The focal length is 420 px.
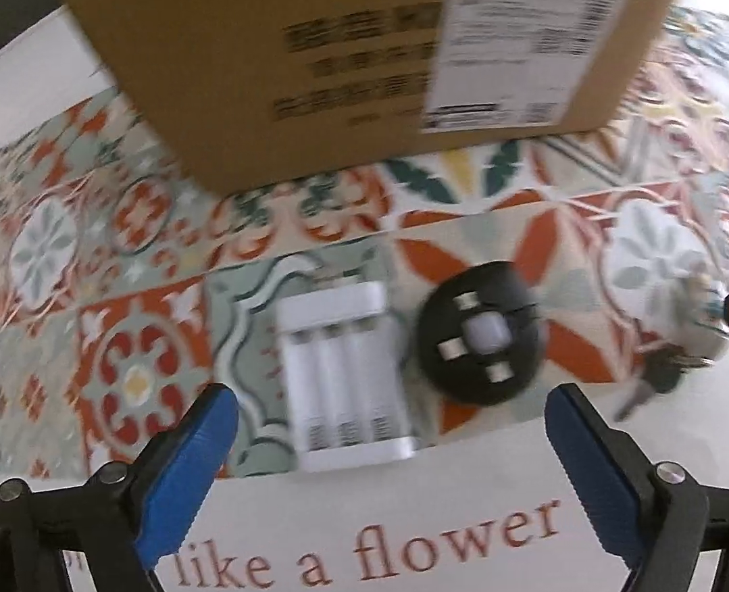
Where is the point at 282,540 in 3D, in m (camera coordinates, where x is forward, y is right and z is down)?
(0.160, -0.038, 0.109)

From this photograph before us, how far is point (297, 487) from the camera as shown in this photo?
167 millimetres

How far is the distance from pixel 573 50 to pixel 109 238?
26.6 cm

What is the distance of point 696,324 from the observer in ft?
0.474

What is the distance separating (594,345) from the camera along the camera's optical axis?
0.555ft

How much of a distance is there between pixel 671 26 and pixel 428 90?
0.951ft

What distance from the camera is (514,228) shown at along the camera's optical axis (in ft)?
0.624

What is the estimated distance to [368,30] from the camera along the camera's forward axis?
12.3cm

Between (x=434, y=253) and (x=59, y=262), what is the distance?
235 mm

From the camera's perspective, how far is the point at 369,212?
20.1cm

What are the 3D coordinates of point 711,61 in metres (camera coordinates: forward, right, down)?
(0.215, 0.291, -0.195)

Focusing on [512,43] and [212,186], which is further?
[212,186]

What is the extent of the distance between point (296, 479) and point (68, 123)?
327 mm

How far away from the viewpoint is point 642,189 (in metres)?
0.188

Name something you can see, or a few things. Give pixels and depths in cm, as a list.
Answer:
- black round adapter (480, 340): 15.0 cm
- white battery charger (344, 373): 17.2 cm
- open cardboard box (382, 39): 12.8 cm

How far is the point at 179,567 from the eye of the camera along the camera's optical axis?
159mm

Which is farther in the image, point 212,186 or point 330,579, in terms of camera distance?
point 212,186

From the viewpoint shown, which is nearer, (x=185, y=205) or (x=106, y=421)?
(x=106, y=421)
